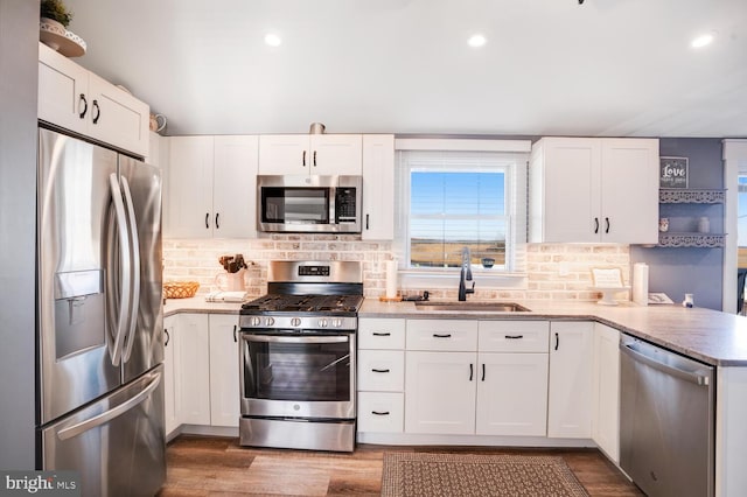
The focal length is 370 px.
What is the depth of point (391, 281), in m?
3.025
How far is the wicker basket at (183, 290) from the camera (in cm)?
302.7
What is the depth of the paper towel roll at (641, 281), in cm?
290.6
